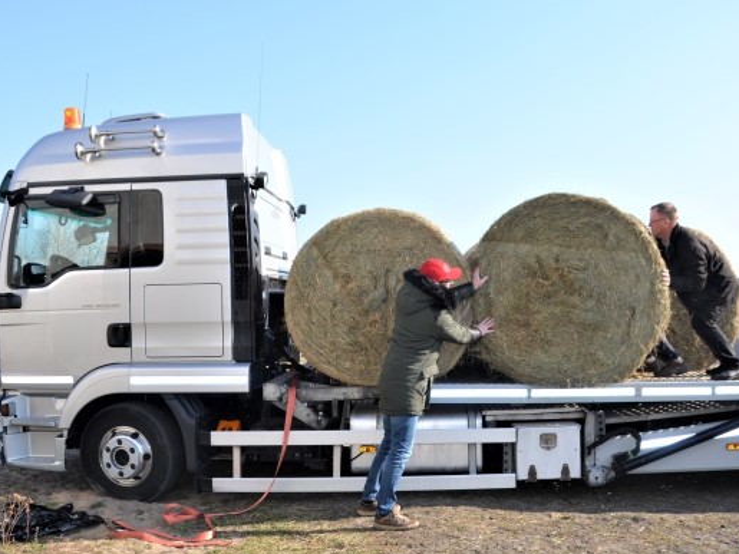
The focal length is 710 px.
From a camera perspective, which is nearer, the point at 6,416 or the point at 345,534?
the point at 345,534

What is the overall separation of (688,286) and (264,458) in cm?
366

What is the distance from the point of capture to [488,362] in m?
5.45

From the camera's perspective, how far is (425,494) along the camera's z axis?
581 cm

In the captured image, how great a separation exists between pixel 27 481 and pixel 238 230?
329 centimetres

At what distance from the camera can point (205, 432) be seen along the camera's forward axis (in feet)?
18.0

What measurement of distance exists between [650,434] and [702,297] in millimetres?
1213

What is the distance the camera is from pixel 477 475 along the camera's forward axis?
535 cm

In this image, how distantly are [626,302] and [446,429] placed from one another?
1655 millimetres

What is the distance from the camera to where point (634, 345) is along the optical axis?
207 inches

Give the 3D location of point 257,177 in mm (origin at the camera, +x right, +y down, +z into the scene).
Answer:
(-873, -778, 5559)

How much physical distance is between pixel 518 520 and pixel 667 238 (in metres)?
2.60

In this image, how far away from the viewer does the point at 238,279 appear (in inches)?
215

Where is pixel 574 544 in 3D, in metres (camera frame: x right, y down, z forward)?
(1.35, 1.76, 4.61)

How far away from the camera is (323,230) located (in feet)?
17.6

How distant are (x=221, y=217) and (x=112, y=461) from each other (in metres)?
2.11

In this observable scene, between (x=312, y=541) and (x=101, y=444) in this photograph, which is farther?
(x=101, y=444)

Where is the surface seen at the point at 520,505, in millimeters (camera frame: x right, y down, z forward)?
(1186, 1801, 5538)

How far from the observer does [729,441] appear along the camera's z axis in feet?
18.1

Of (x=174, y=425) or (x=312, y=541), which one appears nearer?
(x=312, y=541)

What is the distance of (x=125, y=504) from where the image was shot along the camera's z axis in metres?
5.56
